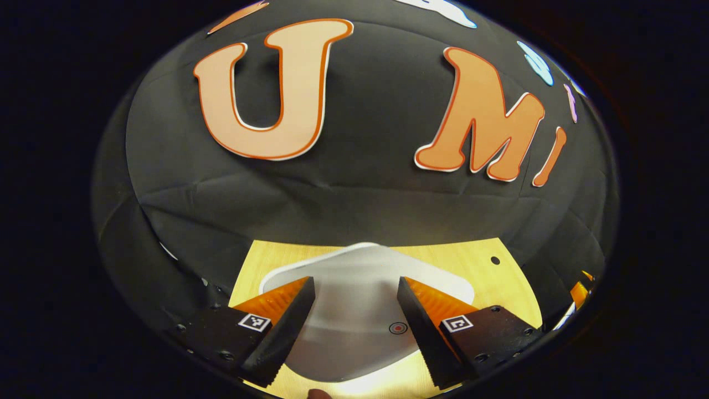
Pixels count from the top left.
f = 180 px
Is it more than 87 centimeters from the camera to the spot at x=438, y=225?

no

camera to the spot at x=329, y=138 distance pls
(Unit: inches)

The spot at x=329, y=138 sits 11.3 inches from the camera.

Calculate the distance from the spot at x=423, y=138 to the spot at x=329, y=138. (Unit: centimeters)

A string stretched from the spot at x=423, y=138 to the spot at x=329, y=138 would measure 17.0 centimeters.

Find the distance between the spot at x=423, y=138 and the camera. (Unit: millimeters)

Seen from the camera, the spot at x=423, y=138 lies at a depth of 289 millimeters.

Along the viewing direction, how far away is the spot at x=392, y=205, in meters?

The spot at x=392, y=205 is at a depth of 0.431 meters.

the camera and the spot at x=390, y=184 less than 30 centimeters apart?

no

